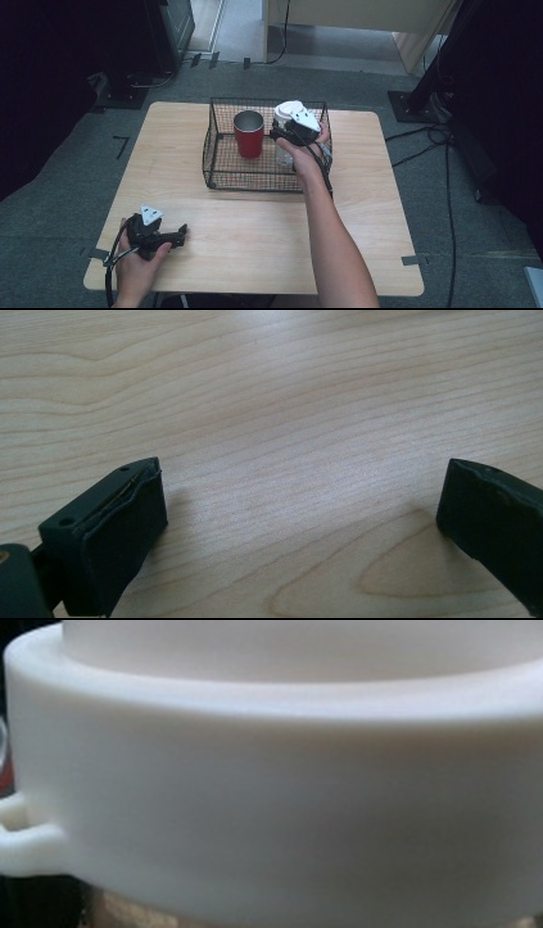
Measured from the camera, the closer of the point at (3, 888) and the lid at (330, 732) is the lid at (330, 732).
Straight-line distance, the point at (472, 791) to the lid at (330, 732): 0.6in.
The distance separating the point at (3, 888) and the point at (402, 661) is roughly 2.2in.
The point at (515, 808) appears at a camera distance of 2.0in.
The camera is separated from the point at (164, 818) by 2.0in.
